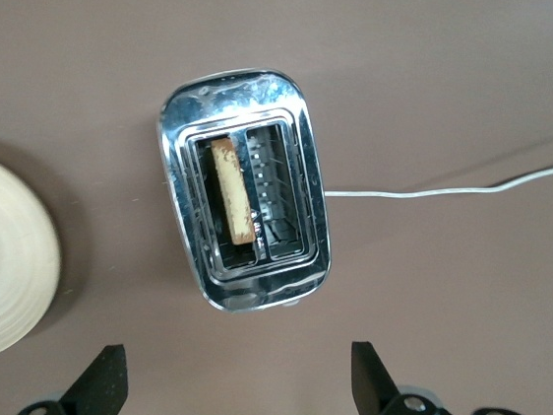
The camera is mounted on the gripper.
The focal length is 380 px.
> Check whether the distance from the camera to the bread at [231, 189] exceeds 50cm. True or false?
False
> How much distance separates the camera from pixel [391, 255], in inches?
24.8in
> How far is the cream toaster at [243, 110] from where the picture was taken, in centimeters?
36.8cm
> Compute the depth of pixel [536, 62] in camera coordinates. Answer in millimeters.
603mm
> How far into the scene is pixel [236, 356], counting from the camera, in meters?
0.623m
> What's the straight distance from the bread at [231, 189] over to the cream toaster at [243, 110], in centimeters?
7.7cm
